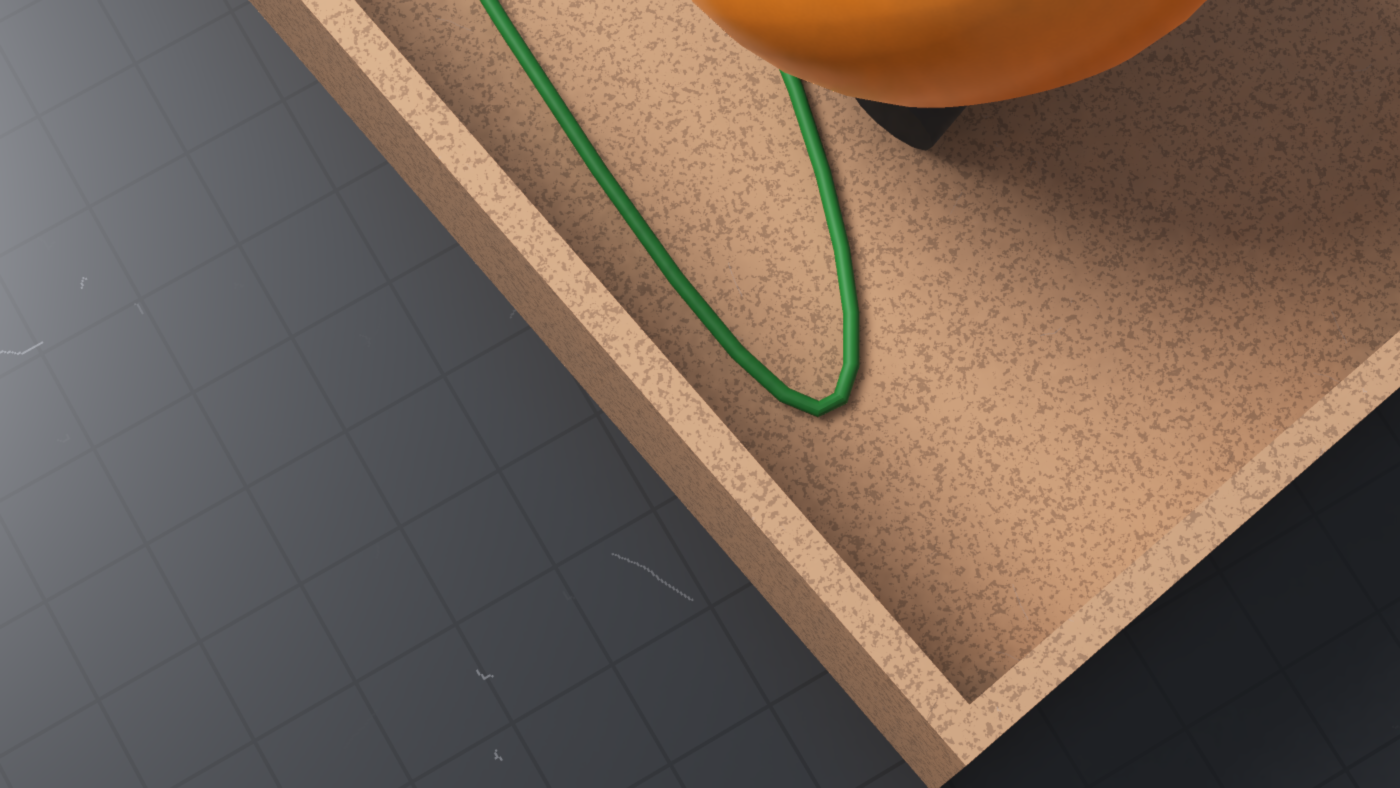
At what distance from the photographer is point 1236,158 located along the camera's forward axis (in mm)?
613

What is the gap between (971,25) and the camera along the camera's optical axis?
49.4 centimetres

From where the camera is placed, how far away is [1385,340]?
60.3 cm

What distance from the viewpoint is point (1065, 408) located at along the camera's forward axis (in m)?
0.600

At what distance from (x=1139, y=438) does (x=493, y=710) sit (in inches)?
6.28

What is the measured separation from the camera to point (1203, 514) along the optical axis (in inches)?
20.53

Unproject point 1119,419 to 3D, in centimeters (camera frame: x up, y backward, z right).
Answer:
(-0.6, -59.9, 9.6)

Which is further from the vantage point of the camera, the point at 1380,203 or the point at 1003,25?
the point at 1380,203

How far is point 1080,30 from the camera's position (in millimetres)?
501

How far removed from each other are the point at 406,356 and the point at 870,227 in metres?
0.112

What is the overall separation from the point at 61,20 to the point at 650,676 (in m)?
0.211

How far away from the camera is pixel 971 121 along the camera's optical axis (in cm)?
61.5

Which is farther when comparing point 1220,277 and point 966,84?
point 1220,277

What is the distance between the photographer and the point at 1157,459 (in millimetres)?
597

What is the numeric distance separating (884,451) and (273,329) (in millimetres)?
144

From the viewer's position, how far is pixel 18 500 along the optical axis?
0.599 meters

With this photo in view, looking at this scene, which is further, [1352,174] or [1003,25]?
[1352,174]

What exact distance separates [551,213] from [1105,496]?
0.144m

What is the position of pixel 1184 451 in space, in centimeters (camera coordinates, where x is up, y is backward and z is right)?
(-1.3, -59.8, 11.1)

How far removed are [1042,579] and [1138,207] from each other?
0.091m

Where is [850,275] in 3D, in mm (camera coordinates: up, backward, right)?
(27, -603, 35)
